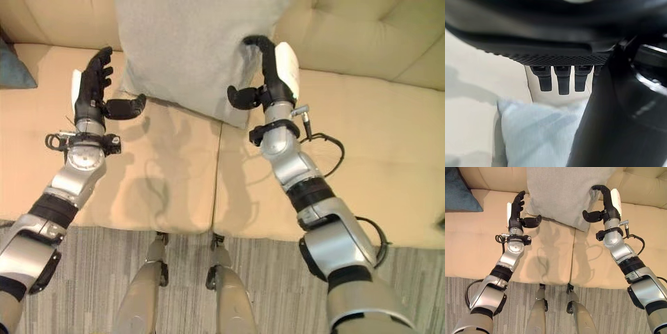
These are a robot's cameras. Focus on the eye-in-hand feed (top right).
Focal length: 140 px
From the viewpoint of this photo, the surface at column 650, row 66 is 6.2 centimeters away.
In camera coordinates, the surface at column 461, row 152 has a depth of 20.4 centimeters.
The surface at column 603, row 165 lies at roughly 7.1 centimeters from the camera.
